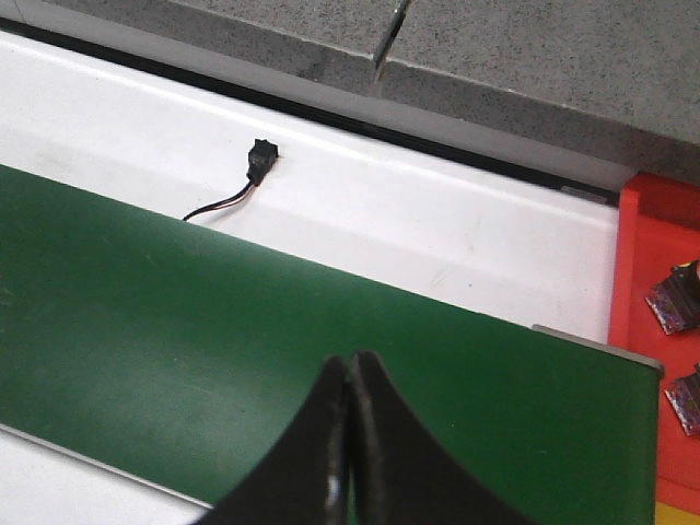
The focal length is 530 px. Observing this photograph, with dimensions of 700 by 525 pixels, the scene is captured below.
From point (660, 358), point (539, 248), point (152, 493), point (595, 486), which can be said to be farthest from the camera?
point (539, 248)

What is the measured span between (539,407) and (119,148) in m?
0.389

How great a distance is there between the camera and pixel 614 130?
1.256ft

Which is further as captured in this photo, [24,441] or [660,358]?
[660,358]

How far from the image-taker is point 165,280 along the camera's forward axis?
32.6 centimetres

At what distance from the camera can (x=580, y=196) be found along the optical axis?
0.456m

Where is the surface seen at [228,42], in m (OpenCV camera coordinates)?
(-0.102, -0.170, 0.437)

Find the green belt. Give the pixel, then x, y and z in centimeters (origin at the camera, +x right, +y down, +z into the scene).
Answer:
(218, 328), at (-7.9, 4.5, 31.2)

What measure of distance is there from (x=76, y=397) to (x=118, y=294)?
0.062 meters

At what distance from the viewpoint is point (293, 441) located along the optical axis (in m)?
0.079

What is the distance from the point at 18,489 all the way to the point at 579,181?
0.460 metres

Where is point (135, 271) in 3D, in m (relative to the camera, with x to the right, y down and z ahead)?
(-0.133, 0.013, 0.328)

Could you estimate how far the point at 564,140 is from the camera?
1.331 ft

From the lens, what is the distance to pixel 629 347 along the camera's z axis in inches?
15.28

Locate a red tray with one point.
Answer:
(640, 273)

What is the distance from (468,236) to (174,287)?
23.0 cm

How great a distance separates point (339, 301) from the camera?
1.060 feet

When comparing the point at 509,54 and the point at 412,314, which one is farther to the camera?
the point at 509,54

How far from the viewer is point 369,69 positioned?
1.341 ft

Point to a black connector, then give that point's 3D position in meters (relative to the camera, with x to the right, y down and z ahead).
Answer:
[259,161], at (-0.079, -0.076, 0.451)
